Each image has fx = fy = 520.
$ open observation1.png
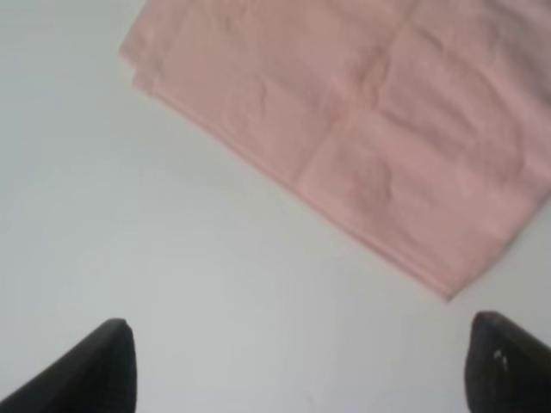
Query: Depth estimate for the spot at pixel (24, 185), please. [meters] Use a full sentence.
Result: Measured from the camera, the spot at pixel (24, 185) is 0.364 m away.
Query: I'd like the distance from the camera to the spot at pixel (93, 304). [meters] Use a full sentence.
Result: The camera is separated from the spot at pixel (93, 304) by 0.364 m.
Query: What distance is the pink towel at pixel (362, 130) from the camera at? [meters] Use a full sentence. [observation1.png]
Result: The distance between the lens and the pink towel at pixel (362, 130) is 0.300 m.
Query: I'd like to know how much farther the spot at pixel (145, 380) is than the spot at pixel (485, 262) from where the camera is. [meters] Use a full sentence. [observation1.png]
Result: The depth gap between the spot at pixel (485, 262) and the farther spot at pixel (145, 380) is 0.069 m.
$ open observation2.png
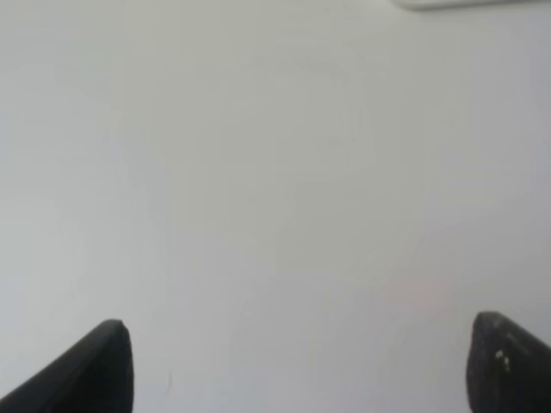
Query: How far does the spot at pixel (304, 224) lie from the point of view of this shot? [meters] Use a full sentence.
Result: The range from the camera to the spot at pixel (304, 224) is 0.363 m.
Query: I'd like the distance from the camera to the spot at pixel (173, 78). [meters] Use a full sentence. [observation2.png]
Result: In camera coordinates, the spot at pixel (173, 78) has a depth of 0.382 m.
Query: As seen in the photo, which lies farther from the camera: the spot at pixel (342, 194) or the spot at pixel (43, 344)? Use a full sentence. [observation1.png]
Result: Depth comparison of the spot at pixel (342, 194) and the spot at pixel (43, 344): the farther is the spot at pixel (43, 344).
